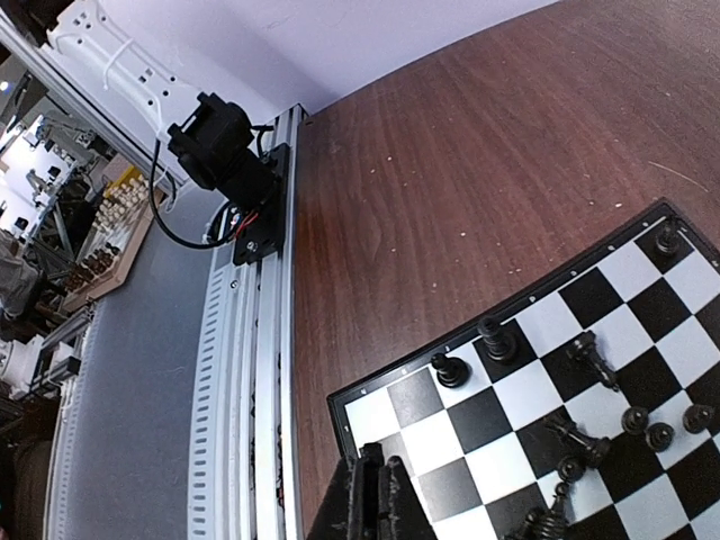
range to pixel <374, 204> - 36.9 cm.
distance between pixel <323, 261> and pixel <113, 291> - 49.7 cm.
distance from camera to pixel <207, 248> - 45.7 cm.
